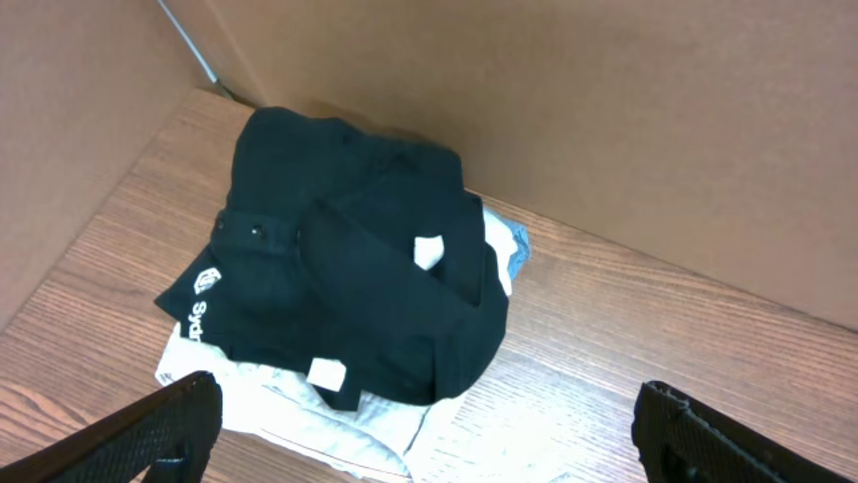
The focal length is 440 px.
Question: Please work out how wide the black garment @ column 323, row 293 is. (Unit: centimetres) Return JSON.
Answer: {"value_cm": 25.7}

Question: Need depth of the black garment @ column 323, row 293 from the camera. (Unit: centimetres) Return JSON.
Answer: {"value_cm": 32.5}

